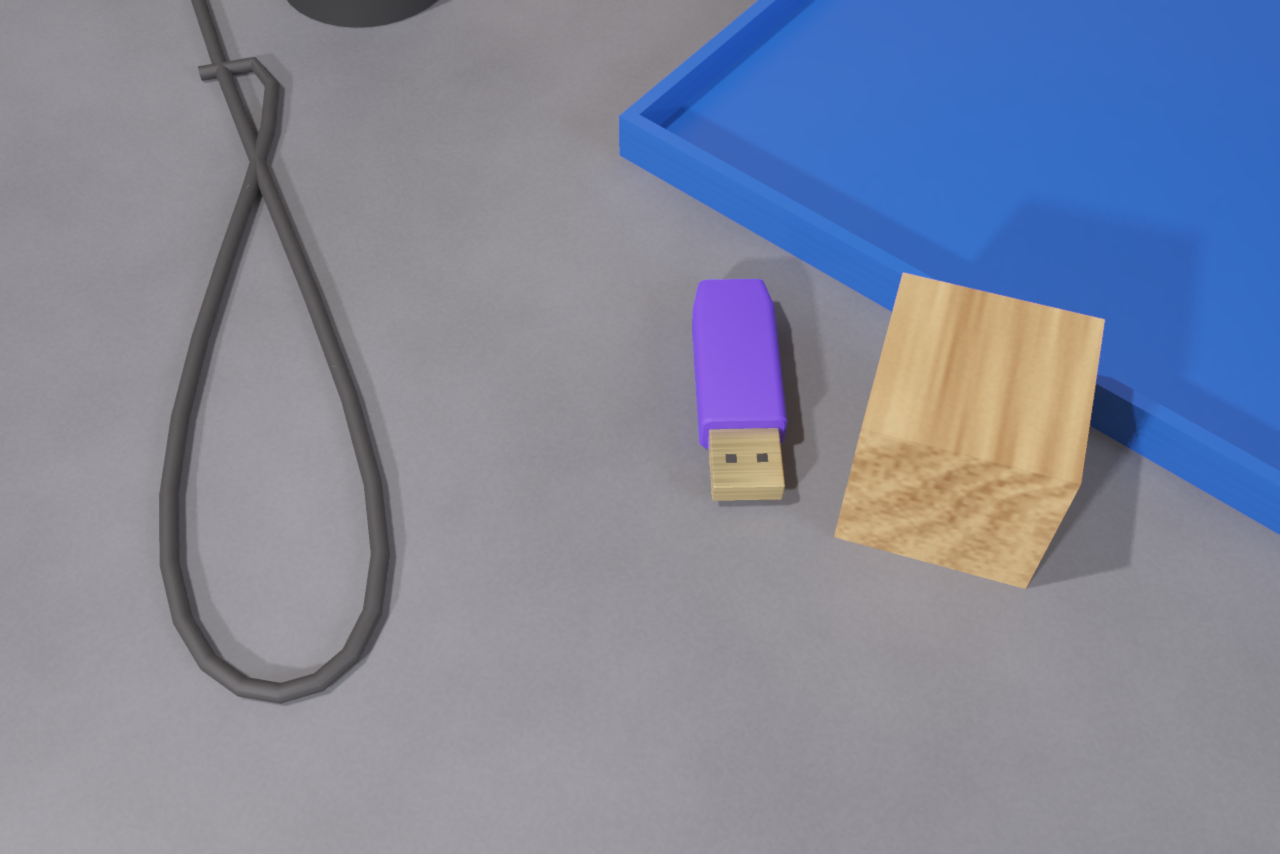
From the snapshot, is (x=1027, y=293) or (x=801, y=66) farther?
(x=801, y=66)

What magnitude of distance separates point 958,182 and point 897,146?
1.5 cm

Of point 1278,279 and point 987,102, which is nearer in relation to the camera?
point 1278,279

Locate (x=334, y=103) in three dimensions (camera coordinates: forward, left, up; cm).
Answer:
(27.9, 6.6, 7.0)

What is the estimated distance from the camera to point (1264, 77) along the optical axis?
28.1 centimetres

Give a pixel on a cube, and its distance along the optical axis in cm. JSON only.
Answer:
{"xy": [972, 430], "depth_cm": 19.2}

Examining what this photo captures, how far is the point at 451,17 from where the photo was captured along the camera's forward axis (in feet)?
0.972

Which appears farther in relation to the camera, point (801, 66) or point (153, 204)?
point (801, 66)

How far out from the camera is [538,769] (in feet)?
0.640

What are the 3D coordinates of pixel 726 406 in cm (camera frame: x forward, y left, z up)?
(22.2, -1.5, 0.4)

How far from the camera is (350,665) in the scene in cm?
20.2

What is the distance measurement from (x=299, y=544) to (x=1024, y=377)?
0.395 feet

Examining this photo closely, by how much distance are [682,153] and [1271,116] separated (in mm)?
127

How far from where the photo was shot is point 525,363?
239 millimetres

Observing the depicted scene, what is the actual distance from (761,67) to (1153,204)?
8.7 centimetres

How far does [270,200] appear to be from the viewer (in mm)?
258

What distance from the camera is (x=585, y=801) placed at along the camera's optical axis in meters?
0.192

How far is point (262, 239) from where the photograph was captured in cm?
25.7
